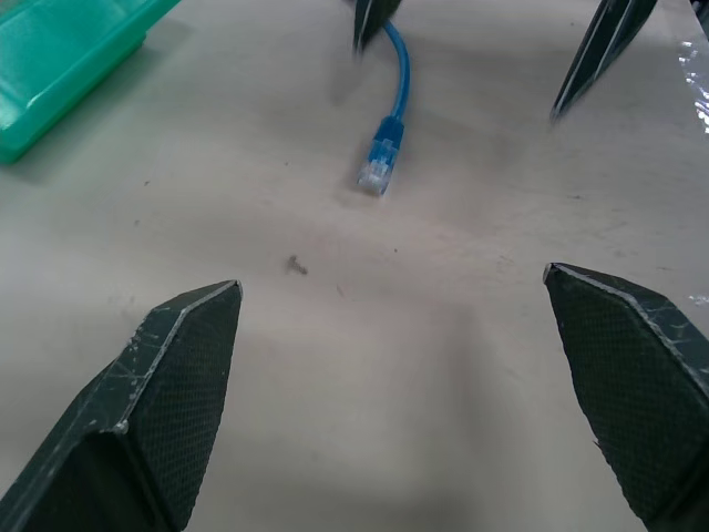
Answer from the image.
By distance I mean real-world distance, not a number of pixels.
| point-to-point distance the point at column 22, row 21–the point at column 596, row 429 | 20.0 cm |
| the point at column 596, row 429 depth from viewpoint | 8.1 cm |
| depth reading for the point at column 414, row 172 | 16.0 cm |
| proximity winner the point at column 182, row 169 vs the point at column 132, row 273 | The point at column 132, row 273 |
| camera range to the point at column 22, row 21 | 14.4 cm |
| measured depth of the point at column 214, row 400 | 8.1 cm |
